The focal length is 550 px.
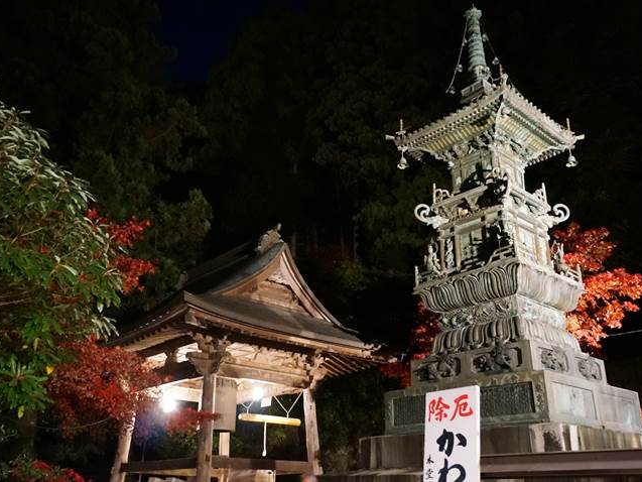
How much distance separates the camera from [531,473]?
3172 mm

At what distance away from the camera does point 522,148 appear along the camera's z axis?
799 cm

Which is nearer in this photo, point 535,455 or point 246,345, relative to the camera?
point 535,455

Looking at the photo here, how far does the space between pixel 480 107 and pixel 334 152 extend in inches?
510

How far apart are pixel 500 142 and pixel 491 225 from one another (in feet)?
4.27

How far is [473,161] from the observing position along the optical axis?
784cm

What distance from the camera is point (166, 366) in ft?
35.4

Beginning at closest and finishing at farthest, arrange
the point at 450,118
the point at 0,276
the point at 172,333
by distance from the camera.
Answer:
the point at 0,276
the point at 450,118
the point at 172,333

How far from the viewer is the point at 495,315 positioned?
660cm

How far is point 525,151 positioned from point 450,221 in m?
1.61

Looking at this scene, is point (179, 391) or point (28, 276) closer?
point (28, 276)

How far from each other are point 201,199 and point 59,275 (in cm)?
1226

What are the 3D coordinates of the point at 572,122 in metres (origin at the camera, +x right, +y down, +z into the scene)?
(7.19, -3.38, 15.71)

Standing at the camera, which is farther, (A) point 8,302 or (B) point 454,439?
(A) point 8,302

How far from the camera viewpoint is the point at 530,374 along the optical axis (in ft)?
18.3

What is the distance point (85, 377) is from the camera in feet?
27.1

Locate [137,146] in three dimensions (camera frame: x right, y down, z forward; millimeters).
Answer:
(-5299, -2724, 15996)

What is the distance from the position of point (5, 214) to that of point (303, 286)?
28.1 ft

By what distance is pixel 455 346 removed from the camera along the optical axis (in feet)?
22.0

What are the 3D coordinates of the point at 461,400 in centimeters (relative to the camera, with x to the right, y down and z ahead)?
(100, 114, 392)

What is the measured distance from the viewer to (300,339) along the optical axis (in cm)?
1021

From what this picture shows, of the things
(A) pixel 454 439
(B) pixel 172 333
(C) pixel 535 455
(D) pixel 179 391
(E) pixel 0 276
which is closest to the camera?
(C) pixel 535 455

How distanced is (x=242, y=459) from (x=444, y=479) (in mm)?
7037
